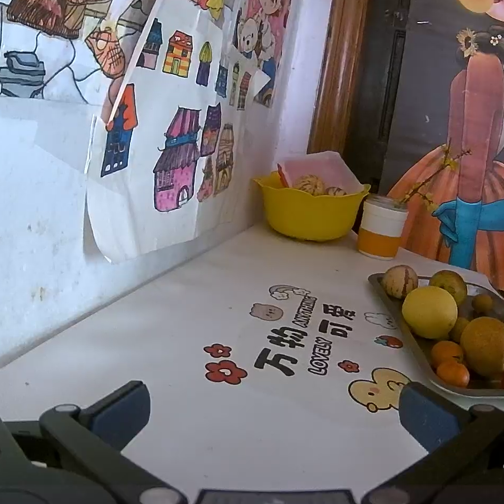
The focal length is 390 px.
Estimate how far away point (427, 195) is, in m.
0.966
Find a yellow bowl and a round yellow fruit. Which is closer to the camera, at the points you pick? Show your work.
Yellow bowl: at (296, 213), depth ≈ 65.5 cm
Round yellow fruit: at (430, 310), depth ≈ 37.9 cm
Comparison: 37.9 < 65.5
Answer: round yellow fruit
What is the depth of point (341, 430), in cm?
24.1
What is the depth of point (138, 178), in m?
0.342
